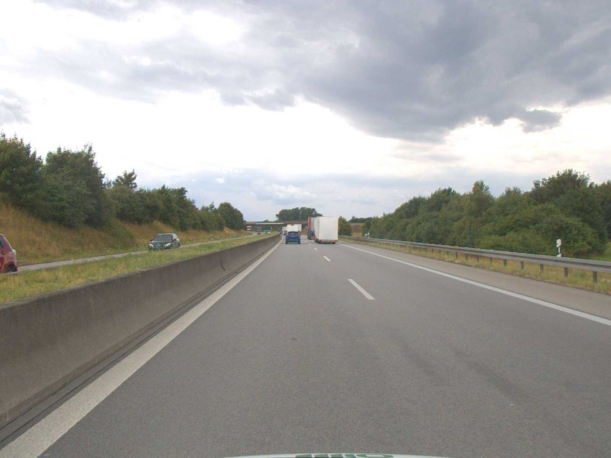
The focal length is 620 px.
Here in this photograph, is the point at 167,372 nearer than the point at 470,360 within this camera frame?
Yes

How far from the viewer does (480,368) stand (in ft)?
22.5

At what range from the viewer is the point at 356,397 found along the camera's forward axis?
573 centimetres

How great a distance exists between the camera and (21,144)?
5330 cm

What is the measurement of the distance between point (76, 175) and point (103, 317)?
5920 cm

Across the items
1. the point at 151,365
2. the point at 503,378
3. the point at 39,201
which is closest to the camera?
the point at 503,378

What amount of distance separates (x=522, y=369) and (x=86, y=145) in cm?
6568

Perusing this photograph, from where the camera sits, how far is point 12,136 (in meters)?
53.1

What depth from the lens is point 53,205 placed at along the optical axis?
57.0m

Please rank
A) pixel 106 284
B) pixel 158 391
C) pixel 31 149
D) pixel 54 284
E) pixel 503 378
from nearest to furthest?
pixel 158 391, pixel 503 378, pixel 54 284, pixel 106 284, pixel 31 149

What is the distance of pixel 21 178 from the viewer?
170 feet

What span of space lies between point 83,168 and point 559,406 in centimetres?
6348

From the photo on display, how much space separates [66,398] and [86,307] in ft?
5.77

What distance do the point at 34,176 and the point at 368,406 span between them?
176 ft

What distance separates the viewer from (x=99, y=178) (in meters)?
63.8

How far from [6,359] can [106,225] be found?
220 ft

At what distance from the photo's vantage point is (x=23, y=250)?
17.4m

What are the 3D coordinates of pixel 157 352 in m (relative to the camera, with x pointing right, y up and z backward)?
(-1.83, -1.46, -7.64)

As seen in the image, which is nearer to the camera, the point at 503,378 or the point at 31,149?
the point at 503,378

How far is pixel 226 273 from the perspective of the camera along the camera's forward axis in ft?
64.2

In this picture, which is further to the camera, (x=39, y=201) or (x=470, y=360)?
(x=39, y=201)

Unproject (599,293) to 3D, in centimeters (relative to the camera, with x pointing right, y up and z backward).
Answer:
(729, -153, -1523)

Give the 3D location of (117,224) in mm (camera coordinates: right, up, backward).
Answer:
(-23211, 506, -76323)
